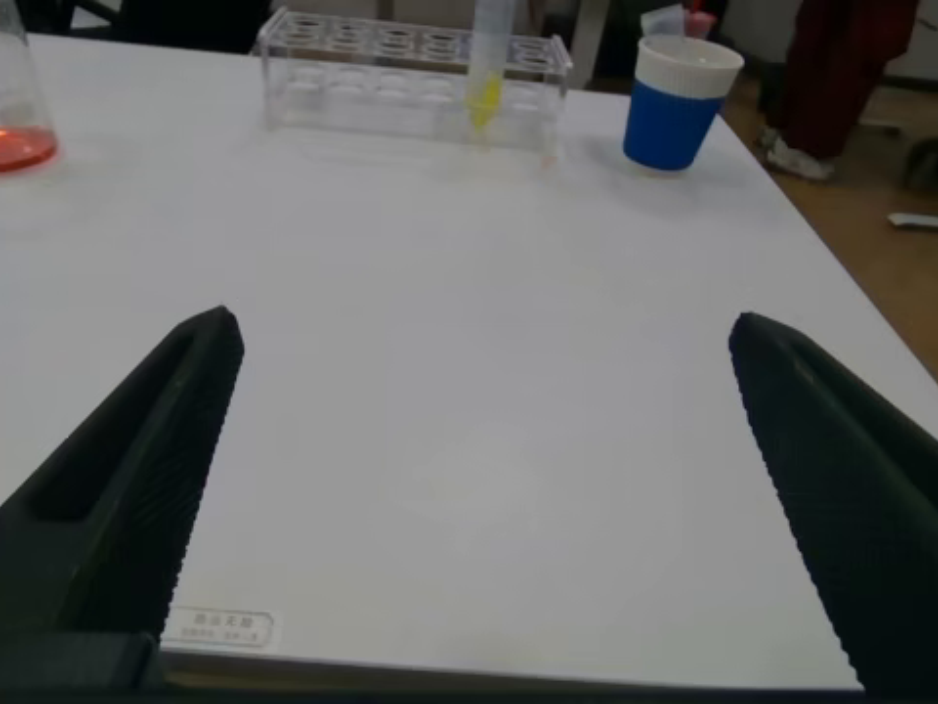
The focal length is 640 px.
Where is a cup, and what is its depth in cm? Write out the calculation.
Location: (688, 67)
Edges: (672, 171), (694, 40)
Apparent size = √((694 - 672)² + (171 - 40)²) = 133 px
Physical size ≈ 10.1 cm
Depth = focal length × physical size / apparent size = 640 × 10.1 / 133 = 48.6 cm
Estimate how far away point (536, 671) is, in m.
0.22
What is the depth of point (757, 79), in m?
3.07
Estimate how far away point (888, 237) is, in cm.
202.1
